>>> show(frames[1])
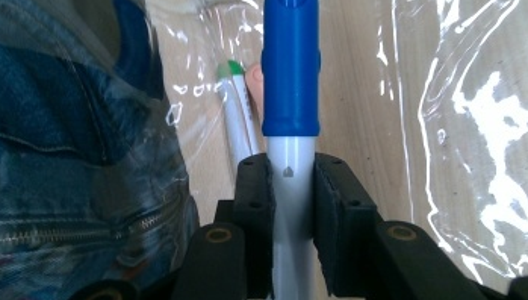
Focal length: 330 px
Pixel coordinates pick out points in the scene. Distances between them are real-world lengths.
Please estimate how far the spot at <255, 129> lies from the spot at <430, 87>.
9.9 cm
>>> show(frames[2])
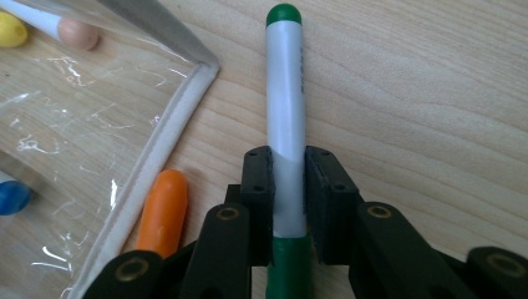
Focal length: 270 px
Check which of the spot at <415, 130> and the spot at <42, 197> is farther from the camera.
The spot at <42, 197>
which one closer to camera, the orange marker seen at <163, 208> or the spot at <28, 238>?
The orange marker seen at <163, 208>
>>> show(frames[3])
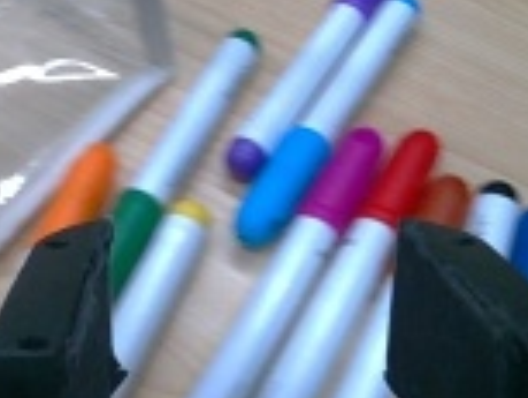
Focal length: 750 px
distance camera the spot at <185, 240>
23.8 cm
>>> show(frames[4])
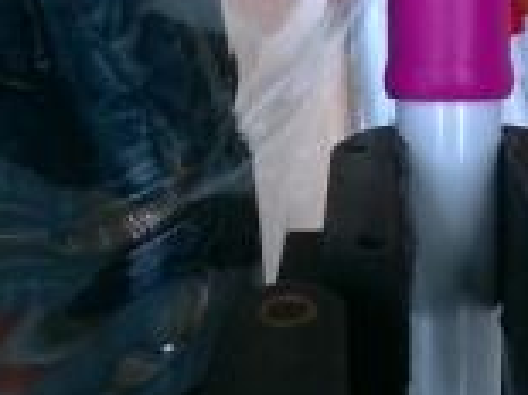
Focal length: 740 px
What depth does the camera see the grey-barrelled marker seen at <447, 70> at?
10.0 cm
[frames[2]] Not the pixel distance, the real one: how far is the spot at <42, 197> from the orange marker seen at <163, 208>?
7.2 cm
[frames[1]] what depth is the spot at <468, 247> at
18.4 cm
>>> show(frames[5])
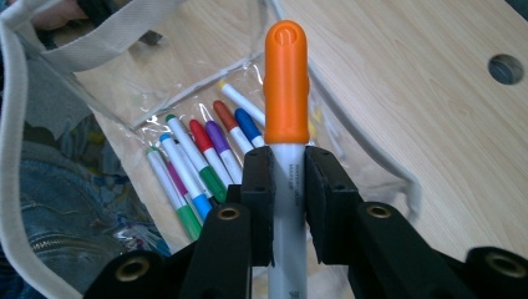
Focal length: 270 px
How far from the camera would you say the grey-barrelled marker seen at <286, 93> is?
10.5 cm
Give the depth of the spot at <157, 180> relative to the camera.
34.0 cm
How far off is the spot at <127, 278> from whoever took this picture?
5.4 cm
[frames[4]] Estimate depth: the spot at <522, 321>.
8.8 cm
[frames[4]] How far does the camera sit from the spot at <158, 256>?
24.5 cm
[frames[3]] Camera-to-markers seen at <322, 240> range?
24.2 cm
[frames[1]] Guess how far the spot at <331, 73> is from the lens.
18.7 cm
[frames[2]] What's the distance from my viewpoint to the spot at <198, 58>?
11.4 cm
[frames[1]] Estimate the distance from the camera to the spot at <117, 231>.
22.2 cm
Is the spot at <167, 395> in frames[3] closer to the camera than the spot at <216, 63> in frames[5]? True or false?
True
